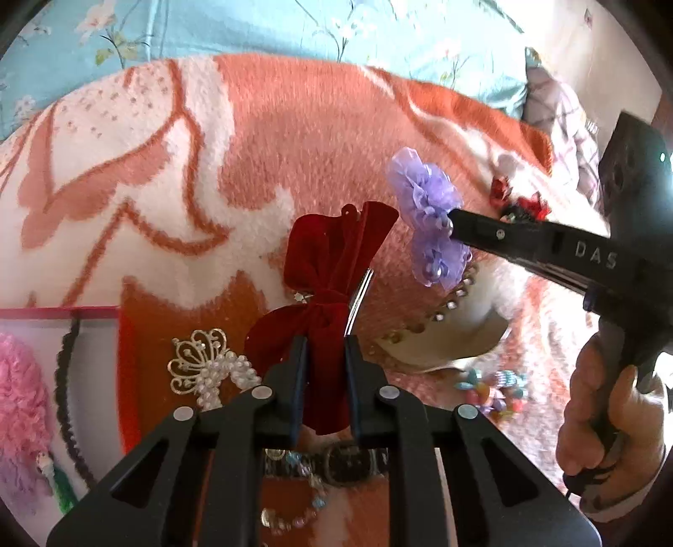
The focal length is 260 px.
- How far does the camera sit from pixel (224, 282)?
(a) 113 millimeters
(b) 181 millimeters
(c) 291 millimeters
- b
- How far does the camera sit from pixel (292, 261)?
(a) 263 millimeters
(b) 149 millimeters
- b
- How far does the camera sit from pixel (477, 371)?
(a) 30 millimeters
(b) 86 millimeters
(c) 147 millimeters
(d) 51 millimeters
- c
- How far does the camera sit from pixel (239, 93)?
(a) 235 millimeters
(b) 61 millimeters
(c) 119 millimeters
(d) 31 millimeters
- a
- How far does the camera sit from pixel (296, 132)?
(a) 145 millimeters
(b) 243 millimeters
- b
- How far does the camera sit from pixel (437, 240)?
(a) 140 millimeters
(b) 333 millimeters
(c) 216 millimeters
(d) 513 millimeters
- a
